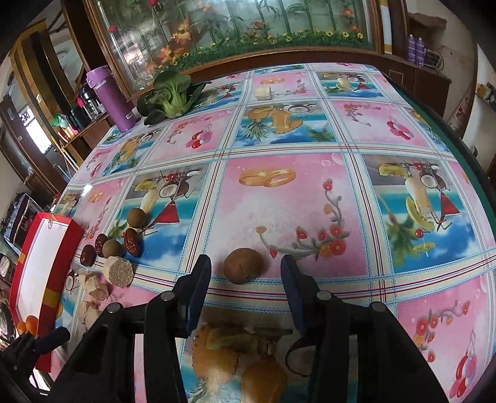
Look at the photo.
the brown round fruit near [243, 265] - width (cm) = 2.7
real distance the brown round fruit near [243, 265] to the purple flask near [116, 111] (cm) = 53.2
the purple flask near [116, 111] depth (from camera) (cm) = 37.9
